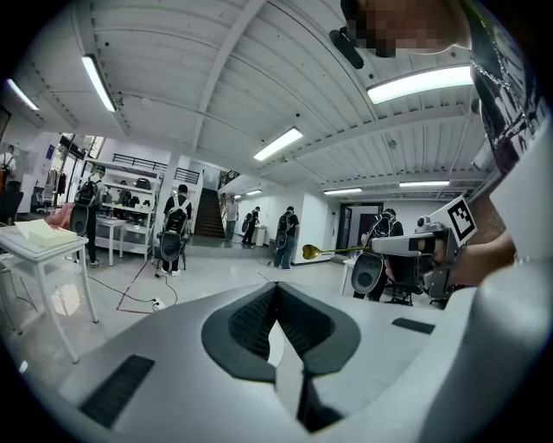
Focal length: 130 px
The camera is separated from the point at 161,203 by 2.58 m.
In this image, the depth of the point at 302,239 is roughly 4.24 m.
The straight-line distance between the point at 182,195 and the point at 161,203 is 1.31 m.
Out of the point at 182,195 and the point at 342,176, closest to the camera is the point at 182,195.
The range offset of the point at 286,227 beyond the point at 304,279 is 0.68 m.
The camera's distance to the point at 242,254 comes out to 4.06 m.
